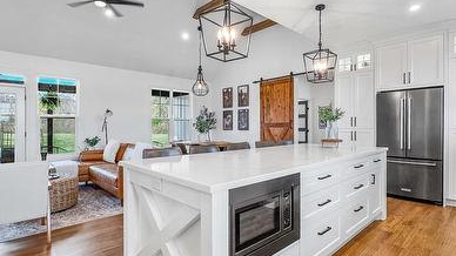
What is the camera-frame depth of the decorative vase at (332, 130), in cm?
319.3
